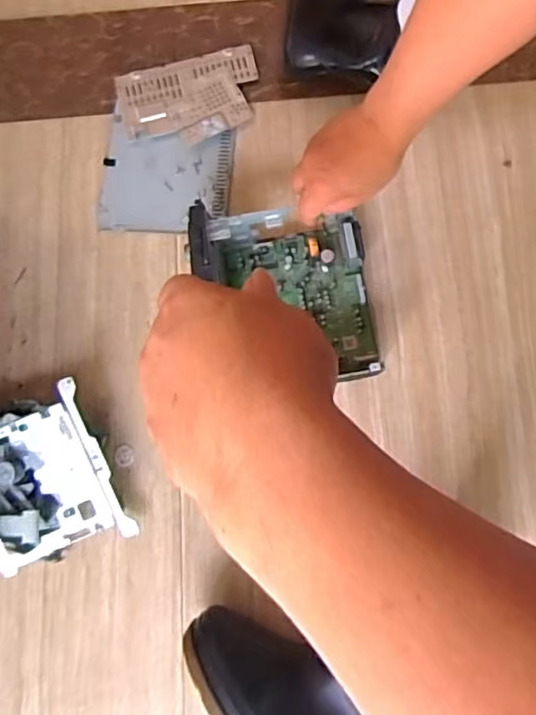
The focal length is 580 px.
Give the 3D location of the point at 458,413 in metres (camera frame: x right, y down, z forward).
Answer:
(0.220, 0.058, 0.649)

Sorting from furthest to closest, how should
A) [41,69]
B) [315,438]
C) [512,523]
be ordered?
[41,69], [512,523], [315,438]

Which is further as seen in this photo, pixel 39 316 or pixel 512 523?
pixel 39 316

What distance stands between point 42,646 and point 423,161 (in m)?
0.692

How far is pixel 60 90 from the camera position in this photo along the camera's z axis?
76.6 centimetres

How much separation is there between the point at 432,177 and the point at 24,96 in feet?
1.785

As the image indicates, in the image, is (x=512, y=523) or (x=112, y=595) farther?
(x=112, y=595)

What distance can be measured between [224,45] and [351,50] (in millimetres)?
192

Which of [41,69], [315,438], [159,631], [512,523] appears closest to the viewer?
[315,438]

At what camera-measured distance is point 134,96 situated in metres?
0.733

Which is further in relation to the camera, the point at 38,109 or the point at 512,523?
the point at 38,109

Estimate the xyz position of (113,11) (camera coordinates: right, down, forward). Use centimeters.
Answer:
(-20.5, -47.4, 76.2)

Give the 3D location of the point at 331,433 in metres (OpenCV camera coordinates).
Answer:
(0.021, 0.022, 0.183)

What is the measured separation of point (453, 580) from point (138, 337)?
607mm

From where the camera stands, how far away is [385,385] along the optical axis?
2.183 ft

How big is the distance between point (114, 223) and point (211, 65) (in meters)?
0.237

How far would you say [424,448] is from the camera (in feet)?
2.139

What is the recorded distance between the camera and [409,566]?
6.19 inches

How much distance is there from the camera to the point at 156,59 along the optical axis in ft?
2.455

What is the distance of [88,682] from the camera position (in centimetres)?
70.9

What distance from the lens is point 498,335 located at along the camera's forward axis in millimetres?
642

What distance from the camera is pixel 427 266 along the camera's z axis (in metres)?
0.663

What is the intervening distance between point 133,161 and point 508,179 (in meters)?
0.469
